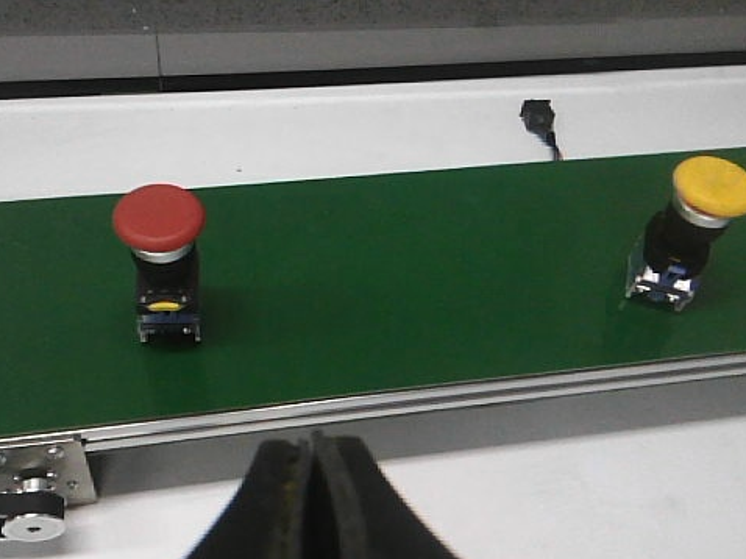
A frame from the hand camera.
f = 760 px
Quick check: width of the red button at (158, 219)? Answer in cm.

4

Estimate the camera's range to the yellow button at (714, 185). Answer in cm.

36

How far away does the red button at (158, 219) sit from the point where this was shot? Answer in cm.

32

